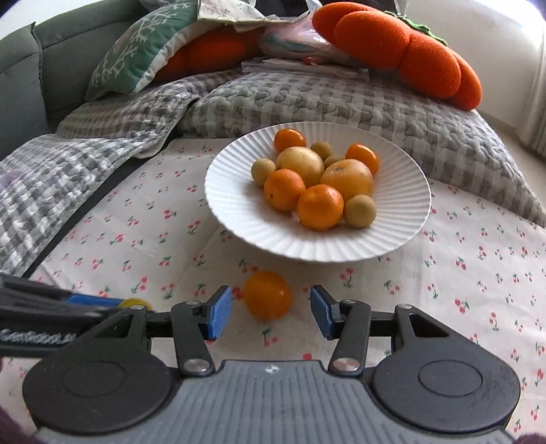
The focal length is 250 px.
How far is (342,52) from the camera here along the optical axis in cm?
41.0

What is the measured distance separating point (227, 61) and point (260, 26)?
12.5 cm

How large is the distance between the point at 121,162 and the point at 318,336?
1.034 ft

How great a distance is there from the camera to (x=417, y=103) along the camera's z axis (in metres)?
0.298

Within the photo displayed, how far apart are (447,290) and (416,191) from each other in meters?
0.094

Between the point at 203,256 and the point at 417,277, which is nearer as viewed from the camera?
the point at 417,277

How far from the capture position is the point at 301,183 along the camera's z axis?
0.213 metres

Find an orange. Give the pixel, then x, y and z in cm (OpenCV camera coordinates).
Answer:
(268, 299), at (-0.2, 4.5, 16.5)

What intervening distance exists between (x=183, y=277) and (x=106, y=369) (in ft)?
0.532

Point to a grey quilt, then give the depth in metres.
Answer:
(307, 99), 0.313 metres

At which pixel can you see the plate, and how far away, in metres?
(239, 219), 0.198 metres

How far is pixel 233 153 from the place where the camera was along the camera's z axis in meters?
0.263

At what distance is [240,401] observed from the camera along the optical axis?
45 mm

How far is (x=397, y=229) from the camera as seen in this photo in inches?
7.10

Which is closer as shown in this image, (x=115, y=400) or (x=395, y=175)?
(x=115, y=400)

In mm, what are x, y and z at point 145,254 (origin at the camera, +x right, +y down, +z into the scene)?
(-123, 22, 225)

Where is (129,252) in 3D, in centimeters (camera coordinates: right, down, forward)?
(-14.3, 2.1, 22.7)

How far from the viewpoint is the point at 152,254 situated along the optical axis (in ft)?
0.733

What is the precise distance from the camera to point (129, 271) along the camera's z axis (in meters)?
0.211
